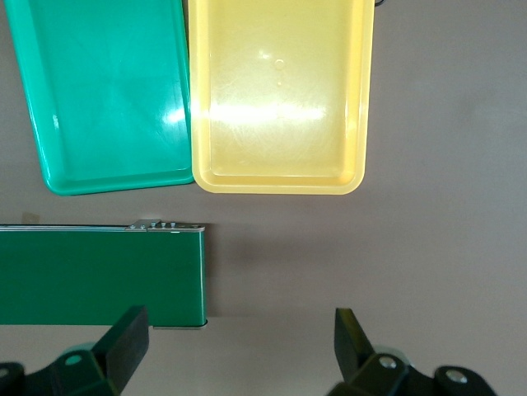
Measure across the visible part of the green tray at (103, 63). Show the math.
Actual size ≈ 24.4 cm
Edge pixels: (27, 98), (188, 82)
Size in the image = √((188 - 27)² + (98 - 82)²) = 162 px
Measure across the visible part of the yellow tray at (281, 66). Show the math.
Actual size ≈ 26.3 cm
Edge pixels: (191, 96), (367, 96)
Size in the image = 367 - 191 = 176 px
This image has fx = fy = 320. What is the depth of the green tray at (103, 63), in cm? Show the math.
Distance from the camera = focal length × actual size / size in the image = 320 × 24.4 / 162 = 48.2 cm
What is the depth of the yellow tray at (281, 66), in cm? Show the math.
Distance from the camera = focal length × actual size / size in the image = 320 × 26.3 / 176 = 47.8 cm
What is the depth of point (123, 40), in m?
0.485
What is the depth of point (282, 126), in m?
0.505
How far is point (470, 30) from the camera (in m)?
0.481
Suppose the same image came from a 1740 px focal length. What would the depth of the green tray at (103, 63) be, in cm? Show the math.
Distance from the camera = focal length × actual size / size in the image = 1740 × 24.4 / 162 = 262.1 cm
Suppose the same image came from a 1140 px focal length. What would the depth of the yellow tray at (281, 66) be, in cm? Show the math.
Distance from the camera = focal length × actual size / size in the image = 1140 × 26.3 / 176 = 170.4 cm
